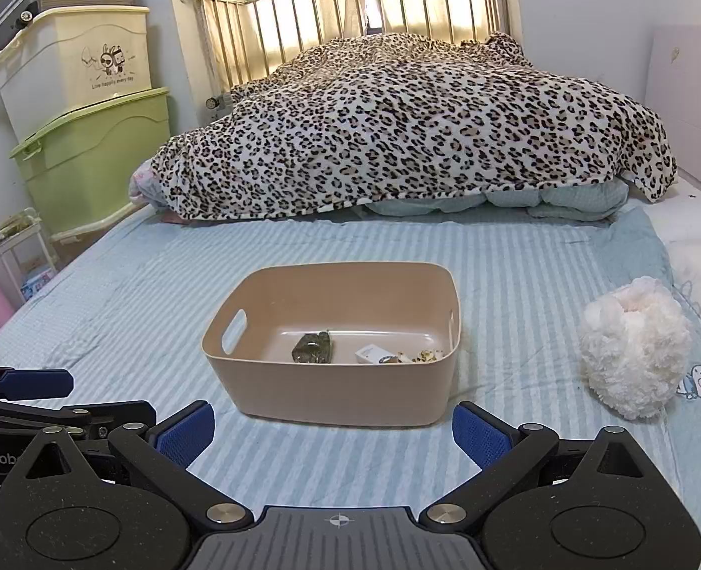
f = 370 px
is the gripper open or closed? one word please open
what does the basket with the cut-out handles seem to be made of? it seems to be made of plastic.
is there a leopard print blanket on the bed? yes, there's a leopard print blanket towards the back of the bed.
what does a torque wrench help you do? it helps you tighten a bolt or nut to a set amount of torque.
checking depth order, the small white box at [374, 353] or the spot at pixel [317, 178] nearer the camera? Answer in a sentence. Of the two, the small white box at [374, 353] and the spot at pixel [317, 178], the one nearest the camera is the small white box at [374, 353].
